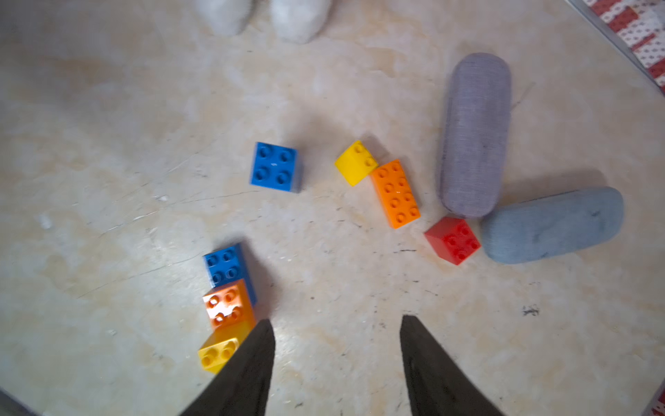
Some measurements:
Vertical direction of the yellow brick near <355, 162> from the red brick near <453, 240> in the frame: up
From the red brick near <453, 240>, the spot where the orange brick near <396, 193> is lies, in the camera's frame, 0.054 metres to the left, 0.045 metres up and 0.015 metres forward.
